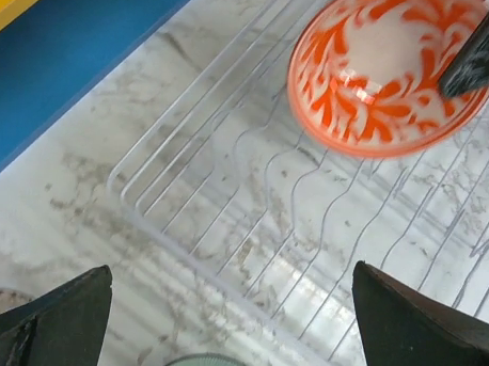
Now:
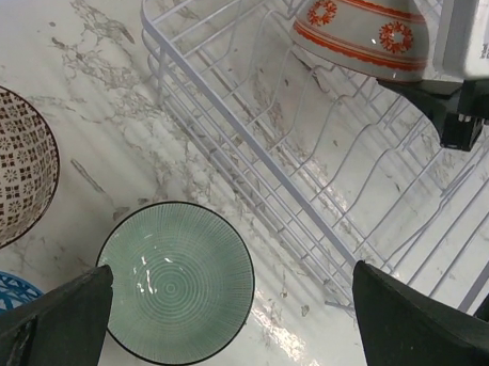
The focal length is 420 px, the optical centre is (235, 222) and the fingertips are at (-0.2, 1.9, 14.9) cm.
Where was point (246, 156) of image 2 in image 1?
[255, 264]
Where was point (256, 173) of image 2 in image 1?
[269, 278]
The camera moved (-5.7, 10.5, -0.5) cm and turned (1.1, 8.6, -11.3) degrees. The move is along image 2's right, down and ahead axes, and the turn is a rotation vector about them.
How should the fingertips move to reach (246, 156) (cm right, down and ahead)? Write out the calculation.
Same point in image 1: (255, 264)
Lens distortion: small
Corrected for the turn = (255, 264) rotated by (-1.1, -8.6, 11.3) degrees = (183, 269)
Shift in y = 269 - 156 = 113 px
Pixels from centre = 269 - 222 = 47 px
Depth = (focal length * move down - pixels from centre * move ahead) / shift = (420 * 10.5 - 47 * (-0.5)) / 113 = (4410 - (-23.5)) / 113 = 4433.5 / 113 = 39.2 cm
Right of the camera = (x - centre x) * depth / focal length = (246 - 235) * 39.2 / 420 = 1.0 cm
Down from the camera = (y - centre y) * depth / focal length = (156 - 222) * 39.2 / 420 = -6.2 cm
From the fingertips = (right, down, depth) - fingertips = (1.0, -6.2, 39.2) - (-0.2, 1.9, 14.9) = (1.2, -8.1, 24.3) cm
Between the fingers? no
